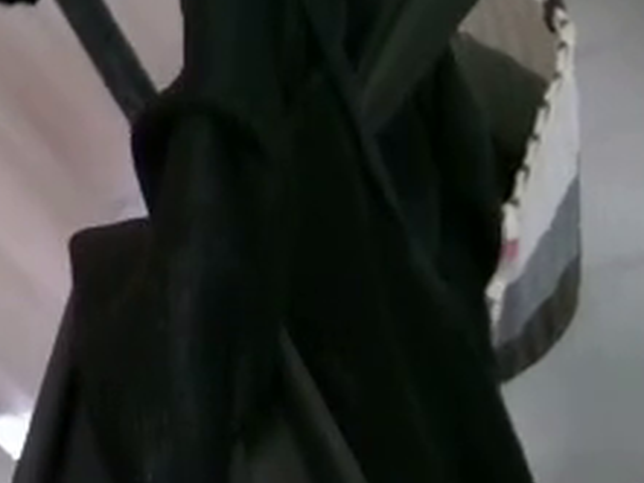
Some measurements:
- Checking: how far is the point at (27, 257) from the point at (56, 80) in mm? Leave out the unit.
= 255
- If I'm looking through this camera, how far away is the point at (528, 269) in mm? Leave out the unit.
= 982
- Please determine how far apart the point at (528, 240) and the point at (555, 199) are. Measure in mm. Leave out the unit.
= 74
- How far off is the point at (27, 257) from whoever took this picture in mm? Leave out the unit.
= 1273
- How far off is the point at (528, 269) from the point at (48, 318) in mm? Leave out the unit.
= 654
- checking depth order, the point at (555, 199) or the point at (48, 318) nearer the camera?
= point at (555, 199)
- Looking at this photo, what's the depth of the point at (56, 80) in mm? Leave out the unit.
= 1305
